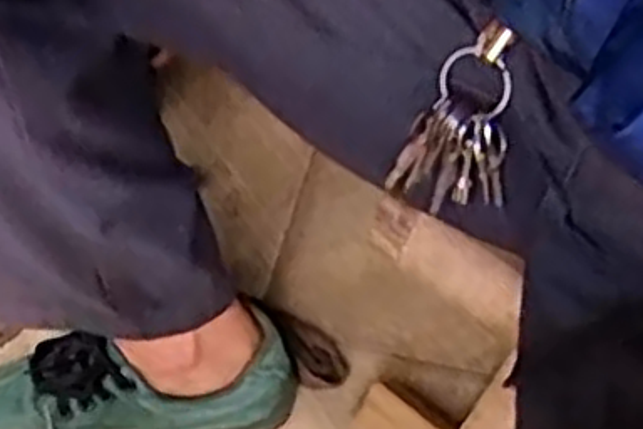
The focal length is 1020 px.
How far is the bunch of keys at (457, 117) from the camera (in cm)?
49.4
